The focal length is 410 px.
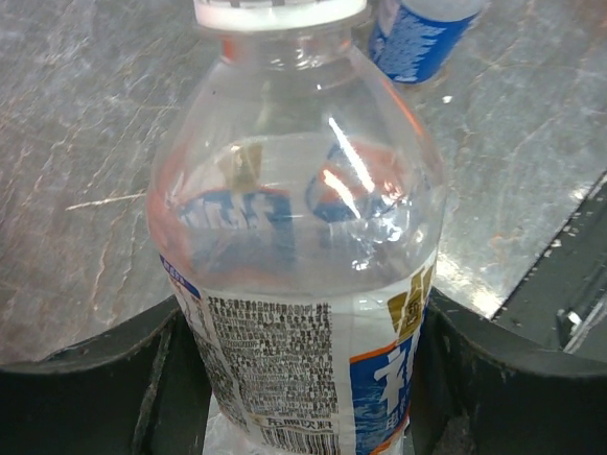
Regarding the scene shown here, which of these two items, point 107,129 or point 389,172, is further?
point 107,129

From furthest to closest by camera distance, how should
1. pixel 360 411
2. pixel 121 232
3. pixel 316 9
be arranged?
1. pixel 121 232
2. pixel 360 411
3. pixel 316 9

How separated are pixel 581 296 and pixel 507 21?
0.258 meters

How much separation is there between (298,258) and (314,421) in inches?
1.88

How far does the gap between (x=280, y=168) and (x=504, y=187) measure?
334 millimetres

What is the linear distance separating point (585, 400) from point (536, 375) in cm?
1.3

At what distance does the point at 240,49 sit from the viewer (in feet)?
0.235

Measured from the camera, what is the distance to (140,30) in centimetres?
36.4

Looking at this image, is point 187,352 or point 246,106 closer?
point 246,106

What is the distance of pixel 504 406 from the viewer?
6.6cm

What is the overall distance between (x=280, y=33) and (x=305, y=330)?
0.053 metres

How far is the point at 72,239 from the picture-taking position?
13.57 inches

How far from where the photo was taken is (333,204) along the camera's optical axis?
0.074 metres

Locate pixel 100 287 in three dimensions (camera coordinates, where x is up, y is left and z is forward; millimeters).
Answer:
(-50, 167, 341)

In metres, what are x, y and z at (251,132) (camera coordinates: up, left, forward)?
(0.018, 0.010, 0.076)

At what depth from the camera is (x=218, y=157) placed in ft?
0.253

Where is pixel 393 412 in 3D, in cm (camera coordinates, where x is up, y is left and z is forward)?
(-4.7, -2.3, 10.3)

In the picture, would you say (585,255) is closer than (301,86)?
No

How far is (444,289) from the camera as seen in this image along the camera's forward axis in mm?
344

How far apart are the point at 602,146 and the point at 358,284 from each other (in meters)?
0.394

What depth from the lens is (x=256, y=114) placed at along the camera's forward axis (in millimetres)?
75

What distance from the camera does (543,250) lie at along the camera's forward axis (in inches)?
13.73

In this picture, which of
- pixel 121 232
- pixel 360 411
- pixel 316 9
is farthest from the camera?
pixel 121 232
